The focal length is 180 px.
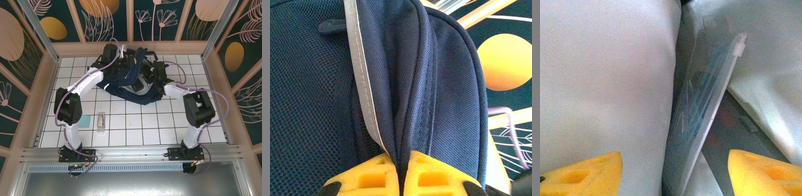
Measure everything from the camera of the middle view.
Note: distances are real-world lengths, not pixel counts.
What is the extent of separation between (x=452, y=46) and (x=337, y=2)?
8.7 centimetres

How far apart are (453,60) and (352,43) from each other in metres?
0.063

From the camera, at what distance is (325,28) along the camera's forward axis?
0.126m

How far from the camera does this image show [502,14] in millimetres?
561

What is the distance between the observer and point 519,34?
54.7cm

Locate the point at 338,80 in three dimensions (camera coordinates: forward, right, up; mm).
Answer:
(114, -39, 11)

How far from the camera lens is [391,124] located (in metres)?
0.085

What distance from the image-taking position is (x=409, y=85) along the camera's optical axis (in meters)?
0.092

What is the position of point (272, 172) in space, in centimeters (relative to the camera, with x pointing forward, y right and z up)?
(10.1, -7.2, -4.2)

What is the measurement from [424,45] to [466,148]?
0.060m

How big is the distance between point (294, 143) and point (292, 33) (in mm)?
77

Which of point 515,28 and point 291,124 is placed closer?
point 291,124

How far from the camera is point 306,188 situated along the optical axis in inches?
3.90

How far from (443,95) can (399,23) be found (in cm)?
5.2

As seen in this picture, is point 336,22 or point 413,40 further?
point 336,22

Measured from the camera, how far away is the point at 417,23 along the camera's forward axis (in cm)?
10.4

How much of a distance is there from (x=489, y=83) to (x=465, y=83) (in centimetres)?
56.3

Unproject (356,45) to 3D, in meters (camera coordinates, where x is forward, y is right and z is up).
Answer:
(0.099, -0.024, 0.028)

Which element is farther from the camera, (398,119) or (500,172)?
(500,172)

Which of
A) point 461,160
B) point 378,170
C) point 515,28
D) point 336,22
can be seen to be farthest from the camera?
point 515,28

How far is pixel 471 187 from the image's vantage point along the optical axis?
61mm

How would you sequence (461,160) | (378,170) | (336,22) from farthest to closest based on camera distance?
(336,22), (461,160), (378,170)

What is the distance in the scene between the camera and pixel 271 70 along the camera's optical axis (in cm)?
12.0
